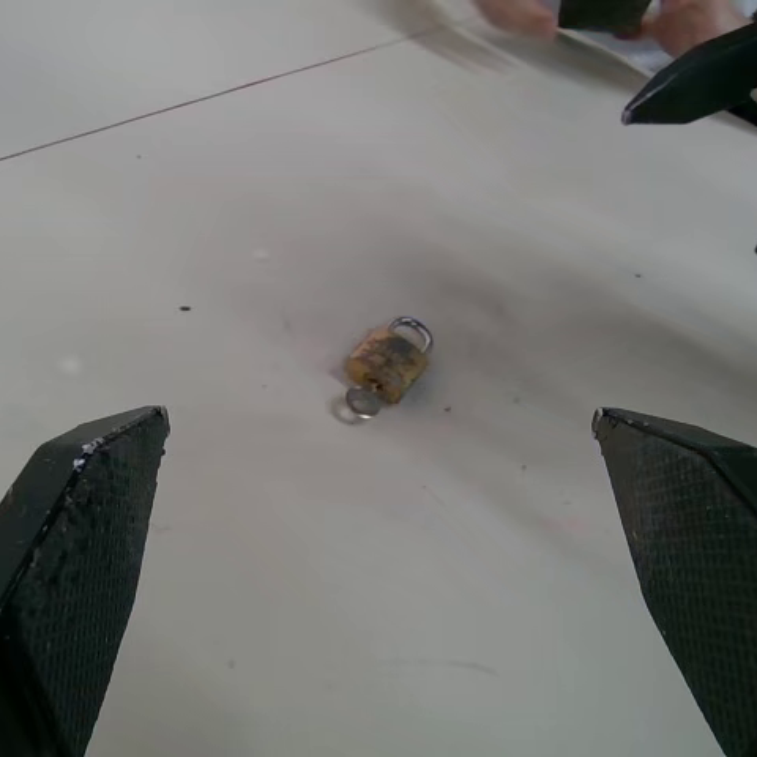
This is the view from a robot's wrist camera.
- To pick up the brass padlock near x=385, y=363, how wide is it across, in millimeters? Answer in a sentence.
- The brass padlock near x=385, y=363 has a width of 25 mm.
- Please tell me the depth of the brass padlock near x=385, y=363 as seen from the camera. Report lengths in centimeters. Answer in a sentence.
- Along the camera's viewing axis, the brass padlock near x=385, y=363 is 23 cm out.
